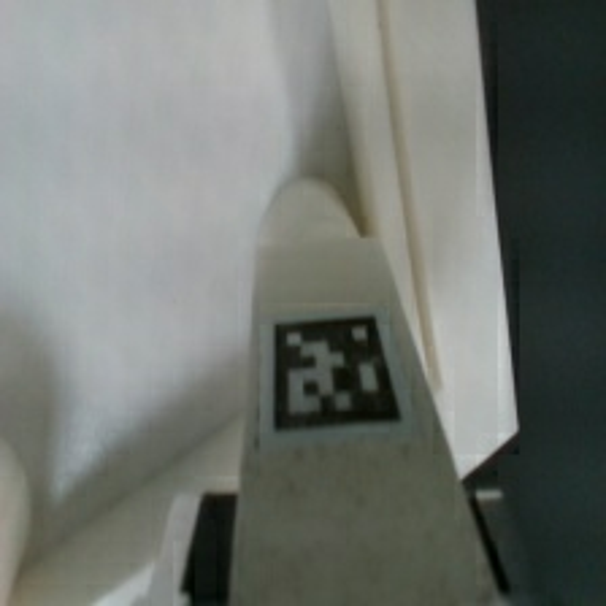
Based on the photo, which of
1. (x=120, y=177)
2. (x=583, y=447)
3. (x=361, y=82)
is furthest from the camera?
(x=583, y=447)

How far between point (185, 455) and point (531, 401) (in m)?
0.13

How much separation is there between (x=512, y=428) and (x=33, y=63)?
14.7 centimetres

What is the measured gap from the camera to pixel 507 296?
0.15m

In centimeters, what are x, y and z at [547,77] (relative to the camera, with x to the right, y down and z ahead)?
(7.6, -4.0, 13.6)

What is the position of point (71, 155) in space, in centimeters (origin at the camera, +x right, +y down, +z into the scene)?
(-6.5, -2.2, 11.9)

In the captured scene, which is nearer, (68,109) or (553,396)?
(68,109)

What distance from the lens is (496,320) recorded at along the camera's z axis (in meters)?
0.12

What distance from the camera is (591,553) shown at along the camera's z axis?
18.2cm

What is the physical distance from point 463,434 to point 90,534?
4.71 inches

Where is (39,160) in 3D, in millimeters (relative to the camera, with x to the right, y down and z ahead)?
(-74, -21, 118)

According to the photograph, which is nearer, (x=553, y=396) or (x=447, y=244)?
(x=447, y=244)

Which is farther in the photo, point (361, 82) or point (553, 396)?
point (553, 396)

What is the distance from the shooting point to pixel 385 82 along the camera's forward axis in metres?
0.10

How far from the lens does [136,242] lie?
0.13 m

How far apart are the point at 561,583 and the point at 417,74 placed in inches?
5.96

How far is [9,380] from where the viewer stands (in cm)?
12.9

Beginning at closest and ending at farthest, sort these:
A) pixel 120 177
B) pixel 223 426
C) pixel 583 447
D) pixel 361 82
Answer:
pixel 361 82 < pixel 120 177 < pixel 223 426 < pixel 583 447

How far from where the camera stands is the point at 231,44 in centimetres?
11.9

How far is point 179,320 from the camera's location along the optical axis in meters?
0.13

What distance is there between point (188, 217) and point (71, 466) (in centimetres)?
6.0

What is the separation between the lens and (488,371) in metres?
0.12
